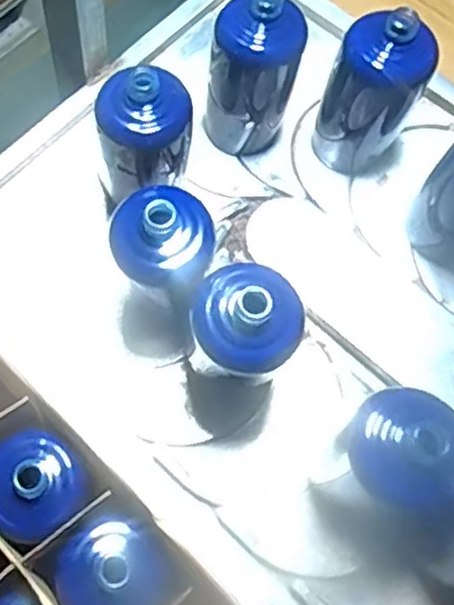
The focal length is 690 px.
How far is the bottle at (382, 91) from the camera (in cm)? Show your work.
Edge pixels: (415, 11), (323, 164)
Real size: about 17.0 cm
Size in the image = sqrt((415 - 323)^2 + (164 - 11)^2) = 179 px
Distance from the camera = focal length * real size / size in the image = 690 * 17.0 / 179 = 65.5 cm
